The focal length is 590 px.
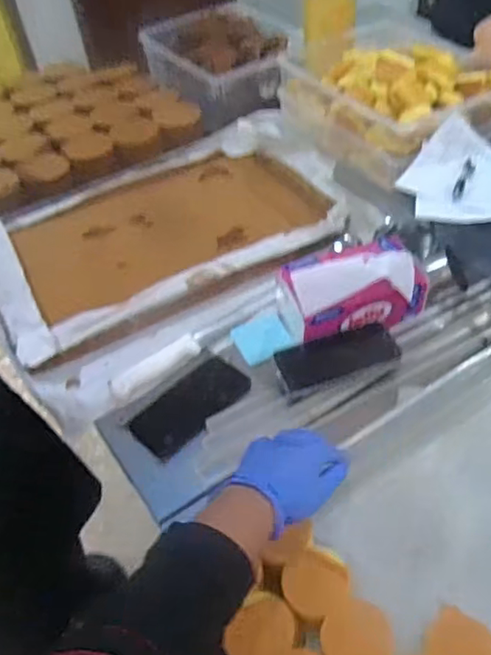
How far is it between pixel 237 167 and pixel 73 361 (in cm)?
49.3

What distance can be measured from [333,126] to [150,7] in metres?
1.711

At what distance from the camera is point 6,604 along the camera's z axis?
0.955 meters

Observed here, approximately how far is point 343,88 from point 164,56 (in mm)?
509

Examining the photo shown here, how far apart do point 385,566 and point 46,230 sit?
74.8 centimetres

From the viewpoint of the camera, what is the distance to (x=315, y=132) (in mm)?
1123

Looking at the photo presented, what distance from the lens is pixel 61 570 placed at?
1.007 metres

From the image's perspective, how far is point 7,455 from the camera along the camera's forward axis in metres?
0.938

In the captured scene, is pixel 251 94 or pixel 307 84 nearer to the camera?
pixel 307 84

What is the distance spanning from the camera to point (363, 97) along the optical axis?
0.981 metres

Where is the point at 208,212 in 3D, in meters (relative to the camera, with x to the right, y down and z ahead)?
(-0.064, -0.199, 1.042)

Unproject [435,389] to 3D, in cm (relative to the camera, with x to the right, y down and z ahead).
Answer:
(24.1, 7.8, 74.0)

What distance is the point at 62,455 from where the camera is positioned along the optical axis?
99.1 cm

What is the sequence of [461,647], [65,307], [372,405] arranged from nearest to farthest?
[461,647], [372,405], [65,307]

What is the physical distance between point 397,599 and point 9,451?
62.9 centimetres

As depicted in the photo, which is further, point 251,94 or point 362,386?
point 251,94

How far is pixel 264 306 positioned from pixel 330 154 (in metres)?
0.373

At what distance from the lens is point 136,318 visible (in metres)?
0.870

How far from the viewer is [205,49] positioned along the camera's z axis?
1.232m

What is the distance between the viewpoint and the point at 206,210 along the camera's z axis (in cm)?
104.4

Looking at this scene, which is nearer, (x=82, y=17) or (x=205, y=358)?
(x=205, y=358)

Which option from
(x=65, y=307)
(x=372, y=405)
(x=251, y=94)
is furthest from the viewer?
(x=251, y=94)

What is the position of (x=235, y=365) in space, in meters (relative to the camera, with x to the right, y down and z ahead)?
(-0.013, 0.053, 0.818)
